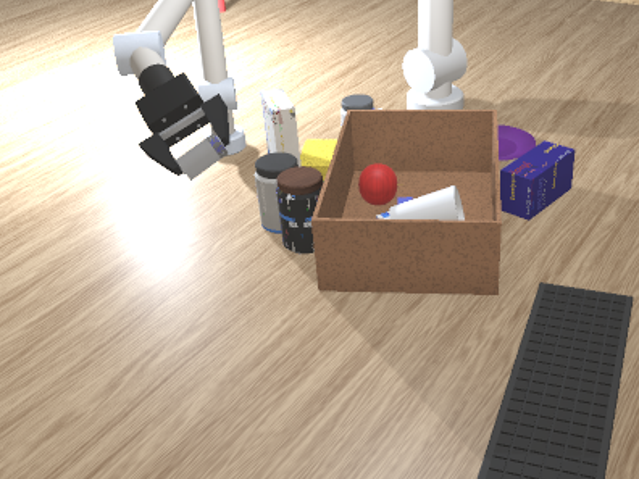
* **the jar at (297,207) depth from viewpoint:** 1.3 m.
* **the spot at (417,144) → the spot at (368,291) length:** 0.4 m.
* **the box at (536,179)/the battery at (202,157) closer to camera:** The battery.
